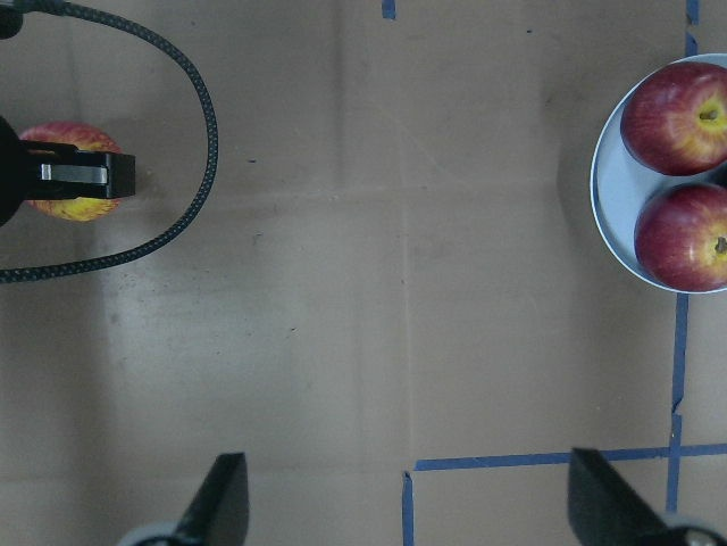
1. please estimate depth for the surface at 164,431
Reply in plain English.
The surface at 164,431 sits about 45.4 cm away.
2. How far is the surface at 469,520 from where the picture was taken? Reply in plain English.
Close to 47.2 cm.
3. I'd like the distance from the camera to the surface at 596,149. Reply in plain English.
Its depth is about 40.5 cm.
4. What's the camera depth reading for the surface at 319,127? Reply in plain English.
41.6 cm from the camera.
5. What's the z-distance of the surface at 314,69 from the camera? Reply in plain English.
Roughly 40.9 cm.
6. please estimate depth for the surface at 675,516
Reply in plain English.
Around 47.2 cm.
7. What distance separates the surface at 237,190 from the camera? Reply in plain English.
It's 42.3 cm away.
